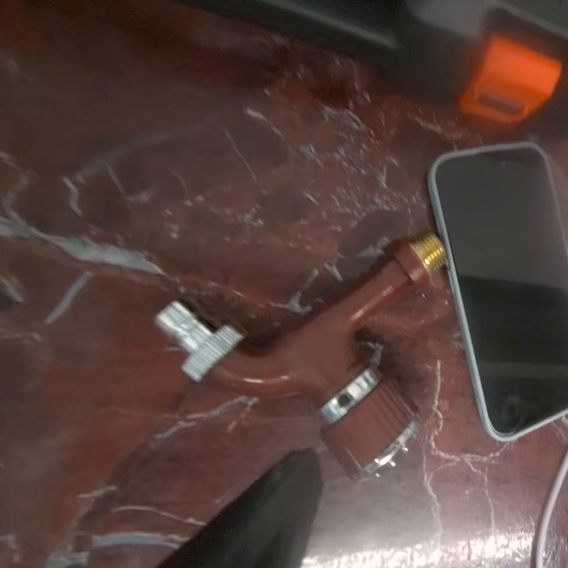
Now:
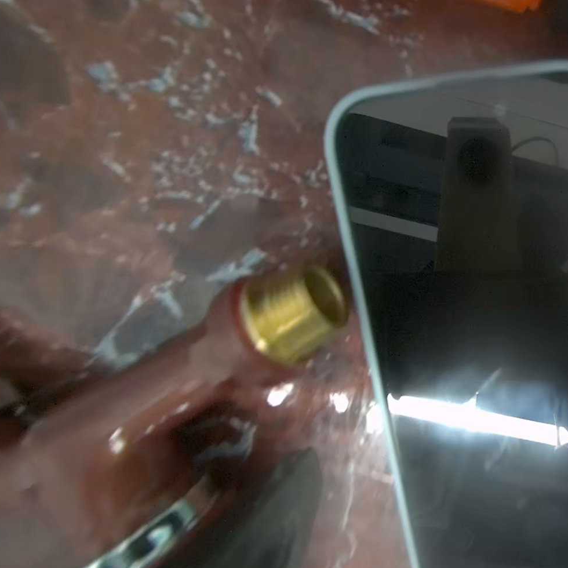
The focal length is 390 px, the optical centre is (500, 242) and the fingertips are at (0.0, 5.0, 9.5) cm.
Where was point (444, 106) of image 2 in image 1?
[480, 161]
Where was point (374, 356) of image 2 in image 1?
[457, 285]
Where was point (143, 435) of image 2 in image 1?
[346, 332]
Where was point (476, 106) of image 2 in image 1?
[494, 162]
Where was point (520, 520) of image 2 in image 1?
[538, 376]
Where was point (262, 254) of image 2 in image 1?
[387, 240]
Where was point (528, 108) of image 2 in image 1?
[513, 161]
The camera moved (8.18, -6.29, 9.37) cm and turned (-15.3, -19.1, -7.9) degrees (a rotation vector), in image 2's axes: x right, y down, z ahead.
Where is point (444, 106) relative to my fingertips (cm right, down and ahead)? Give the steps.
Same point in image 1: (480, 161)
Lens distortion: small
Corrected for the turn = (480, 161) rotated by (15.3, 19.1, 7.9) degrees = (640, 43)
Shift in x = 640 − 444 = 196 px
Pixels from centre = 640 − 500 = 140 px
Depth = (focal length × move right − pixels from centre × move ahead) / shift = (390 × 8.18 − 140 × 9.37) / 196 = (3190.2 − 1311.8) / 196 = 1878.4 / 196 = 9.6 cm
Right of the camera ≈ -1.4 cm
Down from the camera ≈ -3.1 cm
Offset = (right, down, depth) − fingertips = (-1.4, -3.1, 9.6) − (0.0, 5.0, 9.5) = (-1.4, -8.1, 0.1) cm
Between the fingers? no
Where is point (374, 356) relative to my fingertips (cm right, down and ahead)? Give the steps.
Same point in image 1: (457, 285)
Lens distortion: small
Corrected for the turn = (457, 285) rotated by (15.3, 19.1, 7.9) degrees = (591, 182)
Shift in x = 591 − 374 = 217 px
Pixels from centre = 591 − 500 = 91 px
Depth = (focal length × move right − pixels from centre × move ahead) / shift = (390 × 8.18 − 91 × 9.37) / 217 = (3190.2 − 852.67) / 217 = 2337.53 / 217 = 10.8 cm
Right of the camera ≈ -3.5 cm
Down from the camera ≈ 2.9 cm
Offset = (right, down, depth) − fingertips = (-3.5, 2.9, 10.8) − (0.0, 5.0, 9.5) = (-3.5, -2.1, 1.3) cm
Between the fingers? no
